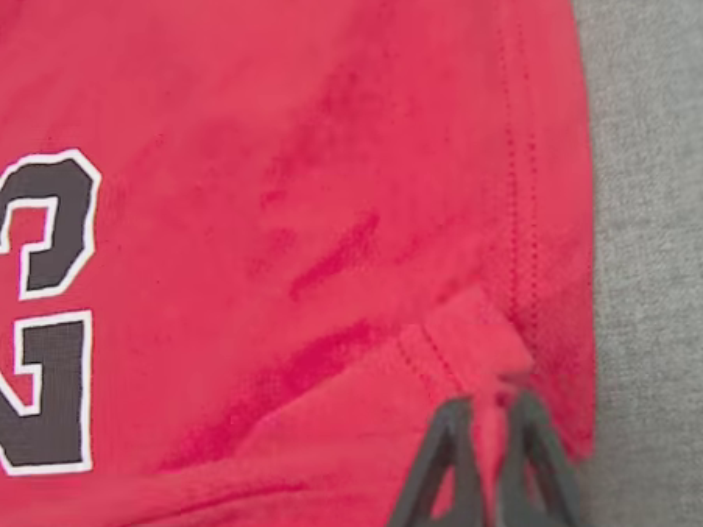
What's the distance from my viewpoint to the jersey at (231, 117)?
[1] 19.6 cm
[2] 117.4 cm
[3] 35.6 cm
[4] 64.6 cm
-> [1]
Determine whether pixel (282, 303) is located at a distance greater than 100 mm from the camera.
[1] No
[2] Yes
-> [2]
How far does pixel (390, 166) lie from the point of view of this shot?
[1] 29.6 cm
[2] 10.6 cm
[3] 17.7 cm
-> [3]
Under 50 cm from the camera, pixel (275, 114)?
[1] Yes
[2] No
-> [1]
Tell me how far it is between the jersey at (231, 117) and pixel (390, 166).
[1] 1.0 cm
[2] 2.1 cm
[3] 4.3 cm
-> [3]
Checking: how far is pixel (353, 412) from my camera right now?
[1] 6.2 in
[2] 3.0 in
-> [1]
